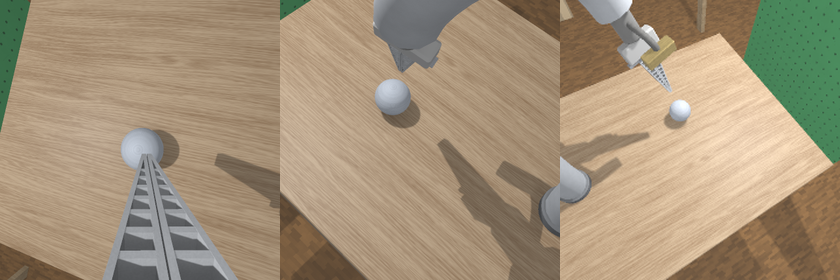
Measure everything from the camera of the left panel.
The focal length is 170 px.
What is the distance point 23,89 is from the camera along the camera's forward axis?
1.125 ft

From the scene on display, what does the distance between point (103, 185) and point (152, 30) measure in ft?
0.978

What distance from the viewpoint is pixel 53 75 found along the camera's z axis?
13.01 inches

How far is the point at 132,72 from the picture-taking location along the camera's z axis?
0.985ft

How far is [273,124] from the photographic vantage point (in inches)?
10.16

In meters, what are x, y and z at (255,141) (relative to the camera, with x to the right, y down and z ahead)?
(0.178, 0.001, 0.262)

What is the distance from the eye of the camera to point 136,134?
9.28 inches

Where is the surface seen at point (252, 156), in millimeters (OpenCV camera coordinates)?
(173, 24, 262)

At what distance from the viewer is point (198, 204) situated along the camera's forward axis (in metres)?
0.275

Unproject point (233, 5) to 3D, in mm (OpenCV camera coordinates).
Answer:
(155, -226, 271)

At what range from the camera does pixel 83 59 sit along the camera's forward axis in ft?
1.047

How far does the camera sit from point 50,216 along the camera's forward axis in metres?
0.323

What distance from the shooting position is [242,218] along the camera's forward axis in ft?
0.864
